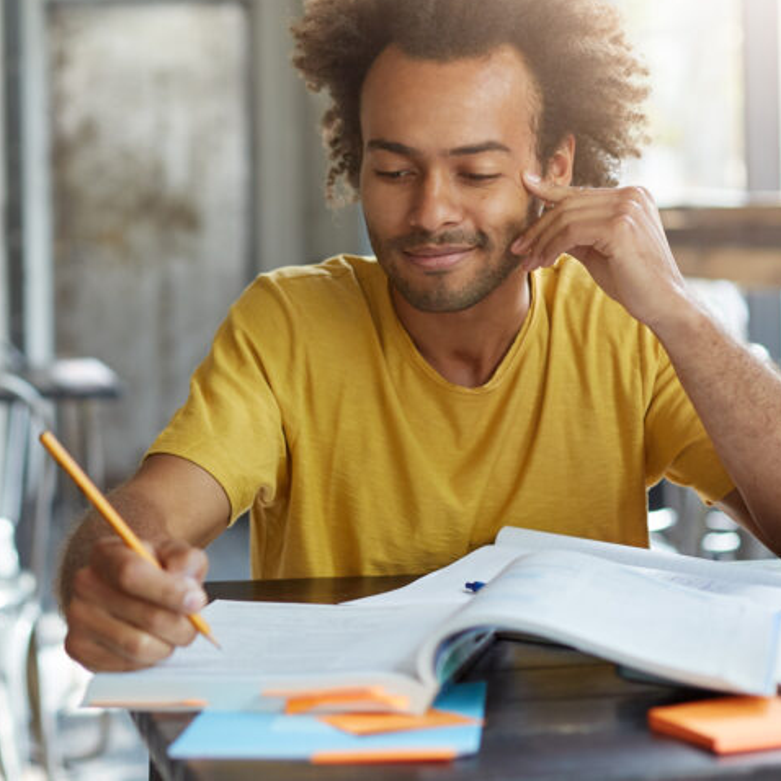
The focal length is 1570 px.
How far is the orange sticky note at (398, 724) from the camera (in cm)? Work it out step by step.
Edges: (328, 725), (471, 719)
Real size ≈ 8.2 cm
Apparent size = √((471 − 328)² + (725 − 719)²) = 143 px
Depth = focal length × real size ÷ apparent size = 1570 × 8.2 ÷ 143 = 90.0 cm
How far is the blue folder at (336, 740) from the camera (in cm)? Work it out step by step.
Edges: (167, 753), (484, 717)
Real size ≈ 17.8 cm
Apparent size = √((484 − 167)² + (753 − 717)²) = 319 px
Depth = focal length × real size ÷ apparent size = 1570 × 17.8 ÷ 319 = 87.6 cm
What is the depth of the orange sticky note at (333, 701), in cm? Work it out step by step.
Edges: (274, 697), (406, 697)
Real size ≈ 7.7 cm
Apparent size = 406 − 274 = 132 px
Depth = focal length × real size ÷ apparent size = 1570 × 7.7 ÷ 132 = 91.6 cm
